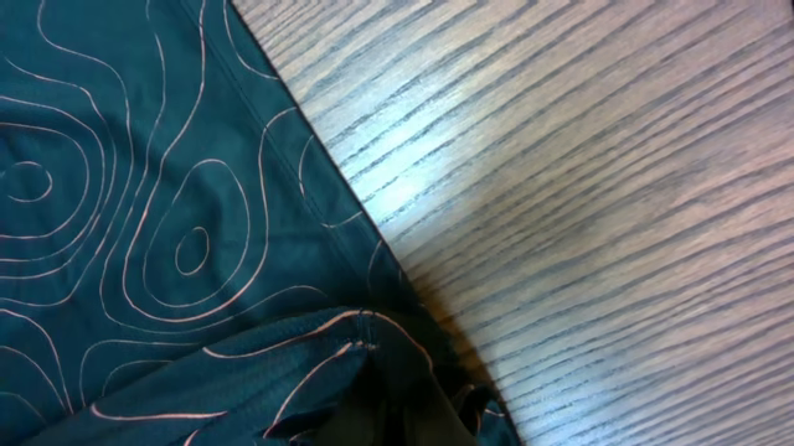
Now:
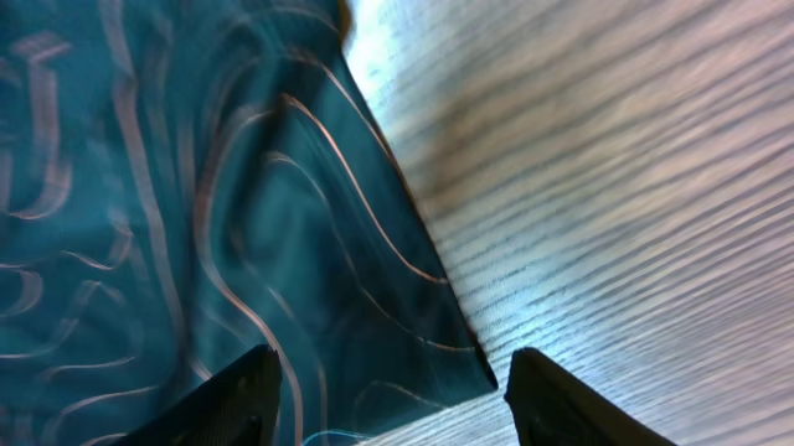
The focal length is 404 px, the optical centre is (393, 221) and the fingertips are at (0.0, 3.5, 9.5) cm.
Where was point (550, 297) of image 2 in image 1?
[592, 431]
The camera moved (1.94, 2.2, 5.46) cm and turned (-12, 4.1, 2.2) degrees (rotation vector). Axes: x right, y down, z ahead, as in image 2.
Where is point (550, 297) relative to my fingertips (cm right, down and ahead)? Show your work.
Same point in image 1: (592, 431)
Lens distortion: small, but the point shifts too little to triangulate reliably
Estimated depth ≈ 14.2 cm
Right of the camera = (x - centre x) * depth / focal length = (550 - 393) * 14.2 / 404 = 5.5 cm
Down from the camera = (y - centre y) * depth / focal length = (297 - 221) * 14.2 / 404 = 2.7 cm
Offset = (right, down, depth) - fingertips = (5.5, 2.7, 14.2) - (0.0, 3.5, 9.5) = (5.5, -0.8, 4.7) cm
Between the fingers? no
